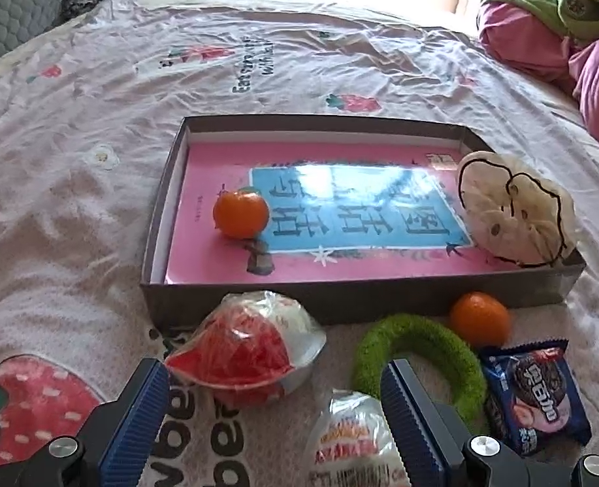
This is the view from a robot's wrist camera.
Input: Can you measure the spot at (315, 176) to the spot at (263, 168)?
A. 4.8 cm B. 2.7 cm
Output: A.
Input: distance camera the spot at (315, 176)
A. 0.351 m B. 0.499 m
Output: A.
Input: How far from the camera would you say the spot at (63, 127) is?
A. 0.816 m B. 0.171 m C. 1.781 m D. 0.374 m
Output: D.
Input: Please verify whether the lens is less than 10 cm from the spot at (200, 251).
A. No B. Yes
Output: A.
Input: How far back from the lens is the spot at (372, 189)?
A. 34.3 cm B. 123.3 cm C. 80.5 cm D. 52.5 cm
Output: A.
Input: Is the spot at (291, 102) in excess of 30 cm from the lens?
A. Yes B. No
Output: A.
